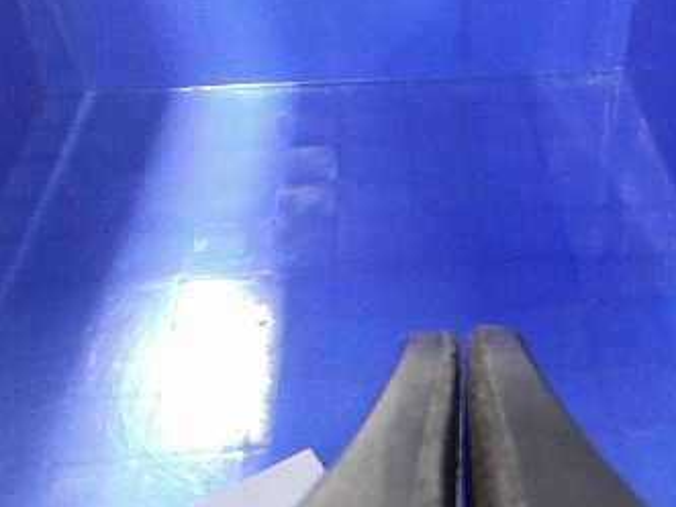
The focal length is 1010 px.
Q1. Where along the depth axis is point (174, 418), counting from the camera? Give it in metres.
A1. Roughly 0.368 metres

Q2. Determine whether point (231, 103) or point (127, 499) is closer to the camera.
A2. Point (127, 499)

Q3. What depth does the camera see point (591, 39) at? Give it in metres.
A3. Roughly 0.515 metres

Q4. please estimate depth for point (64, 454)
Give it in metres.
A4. Roughly 0.360 metres

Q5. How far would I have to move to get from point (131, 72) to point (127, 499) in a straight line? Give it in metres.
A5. Roughly 0.266 metres

